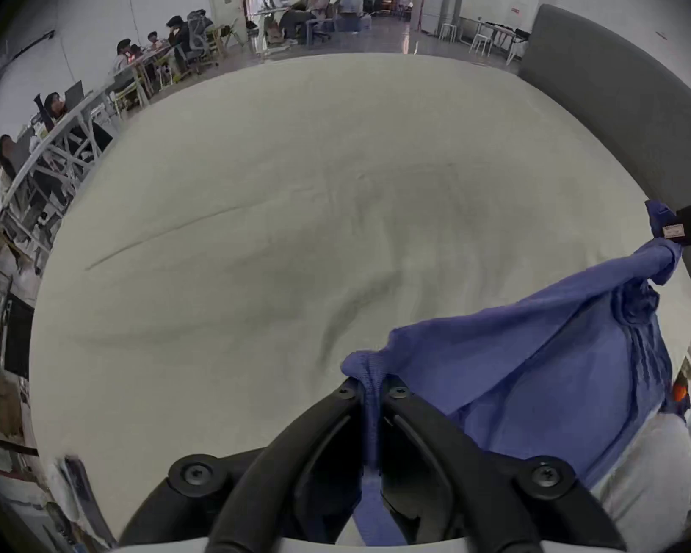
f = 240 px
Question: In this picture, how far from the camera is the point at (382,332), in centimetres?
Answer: 23.7 cm

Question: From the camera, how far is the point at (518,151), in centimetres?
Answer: 37.9 cm

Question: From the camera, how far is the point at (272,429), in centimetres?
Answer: 19.7 cm

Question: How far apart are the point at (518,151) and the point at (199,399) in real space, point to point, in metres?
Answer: 0.681 m

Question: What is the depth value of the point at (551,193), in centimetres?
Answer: 32.3 cm

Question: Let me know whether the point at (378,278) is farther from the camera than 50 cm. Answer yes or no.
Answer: No

